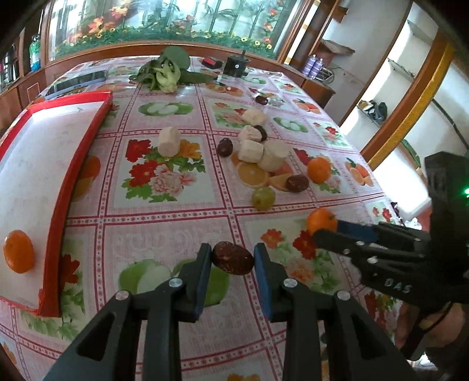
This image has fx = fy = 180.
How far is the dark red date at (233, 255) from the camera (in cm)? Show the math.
Physical size ≈ 2.0 cm
Opposite edges: (226, 272), (238, 245)
Apparent size = √((238 - 226)² + (272 - 245)²) = 30 px
Distance from the camera = focal length × physical size / apparent size = 180 × 2.0 / 30 = 12.0 cm
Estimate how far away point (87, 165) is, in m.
0.148
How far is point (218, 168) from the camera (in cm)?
19.8
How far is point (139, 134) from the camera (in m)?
0.193
